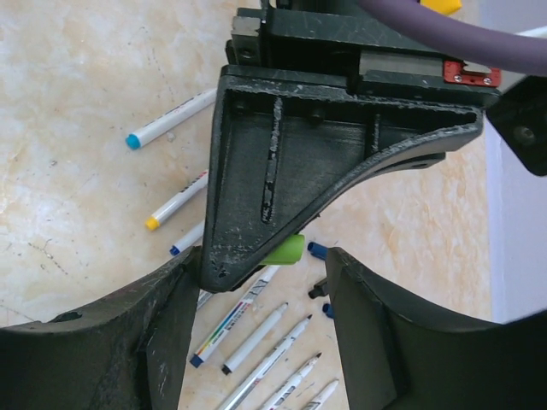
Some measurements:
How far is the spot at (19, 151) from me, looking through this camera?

0.230 m

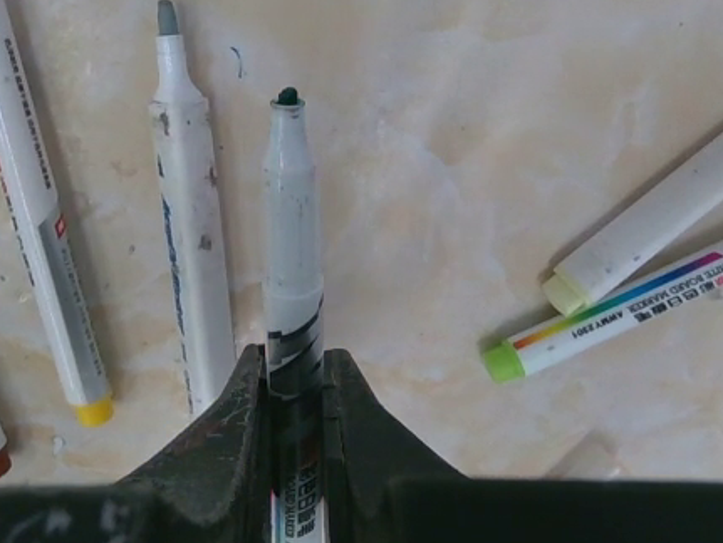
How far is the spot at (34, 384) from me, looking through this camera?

0.160 m

